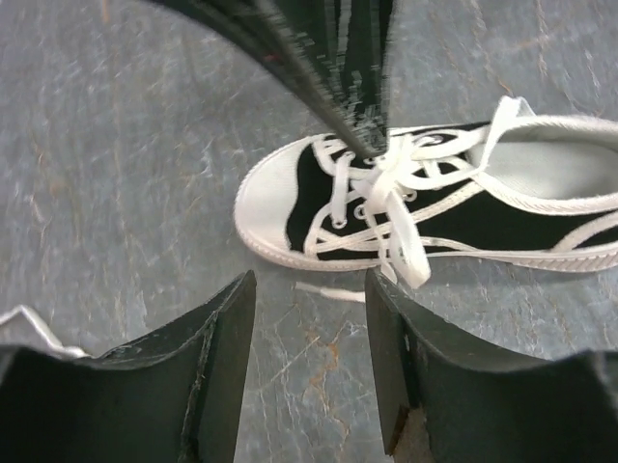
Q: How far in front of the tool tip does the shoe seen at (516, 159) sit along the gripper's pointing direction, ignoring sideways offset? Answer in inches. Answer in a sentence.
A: The remaining forward travel before the fingers are even with the shoe seen at (516, 159) is 3.5 inches.
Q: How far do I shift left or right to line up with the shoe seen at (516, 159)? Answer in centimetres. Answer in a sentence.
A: With respect to the gripper tips, the lateral displacement of the shoe seen at (516, 159) is 11.8 centimetres right.
